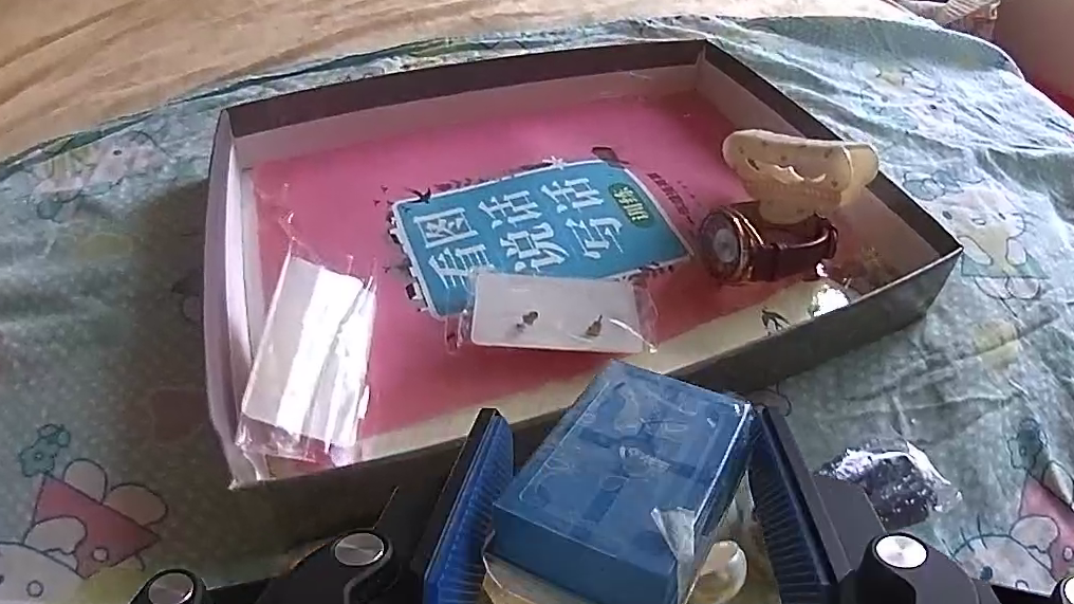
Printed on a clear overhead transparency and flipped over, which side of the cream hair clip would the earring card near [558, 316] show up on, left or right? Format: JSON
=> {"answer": "right"}
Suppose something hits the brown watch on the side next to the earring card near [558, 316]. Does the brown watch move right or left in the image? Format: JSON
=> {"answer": "right"}
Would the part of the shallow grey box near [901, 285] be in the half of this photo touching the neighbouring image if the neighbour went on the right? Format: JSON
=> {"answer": "yes"}
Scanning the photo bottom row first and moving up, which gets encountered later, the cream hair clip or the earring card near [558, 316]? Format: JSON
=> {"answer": "the cream hair clip"}
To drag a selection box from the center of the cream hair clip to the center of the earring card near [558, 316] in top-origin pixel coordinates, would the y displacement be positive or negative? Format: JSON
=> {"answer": "positive"}
